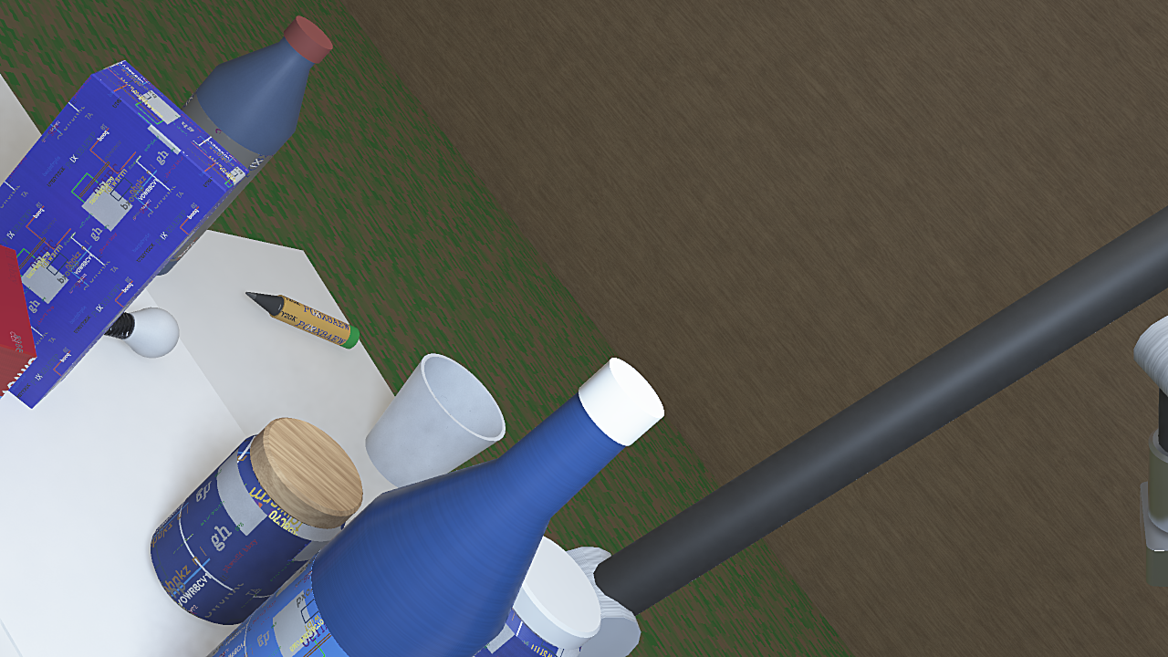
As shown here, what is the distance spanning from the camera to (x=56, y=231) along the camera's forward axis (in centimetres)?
63.5

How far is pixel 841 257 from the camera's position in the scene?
12.017 ft

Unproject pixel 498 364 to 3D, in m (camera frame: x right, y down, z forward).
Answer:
(-0.220, 0.093, 3.170)

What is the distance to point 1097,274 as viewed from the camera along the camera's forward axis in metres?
0.701

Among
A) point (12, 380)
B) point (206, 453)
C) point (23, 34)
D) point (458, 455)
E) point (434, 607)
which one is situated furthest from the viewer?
point (23, 34)

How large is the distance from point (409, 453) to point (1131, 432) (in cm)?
294.9

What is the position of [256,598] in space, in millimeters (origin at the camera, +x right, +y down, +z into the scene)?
(-175, 144, 658)

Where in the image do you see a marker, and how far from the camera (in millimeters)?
(307,319), 952 millimeters

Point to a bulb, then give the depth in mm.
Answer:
(147, 331), 764 mm

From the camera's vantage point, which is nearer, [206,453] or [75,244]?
[75,244]

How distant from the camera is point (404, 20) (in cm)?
426.2

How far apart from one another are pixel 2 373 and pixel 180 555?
136 millimetres

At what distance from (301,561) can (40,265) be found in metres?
0.206

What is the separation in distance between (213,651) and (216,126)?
0.389 meters

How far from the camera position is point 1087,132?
3.394 m

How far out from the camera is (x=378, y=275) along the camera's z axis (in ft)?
9.836

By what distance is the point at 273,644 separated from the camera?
0.501 metres

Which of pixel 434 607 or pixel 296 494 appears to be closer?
pixel 434 607

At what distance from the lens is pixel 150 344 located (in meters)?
0.767
